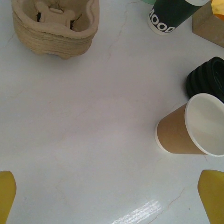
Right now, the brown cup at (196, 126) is 10.4 inches from the gripper tips.
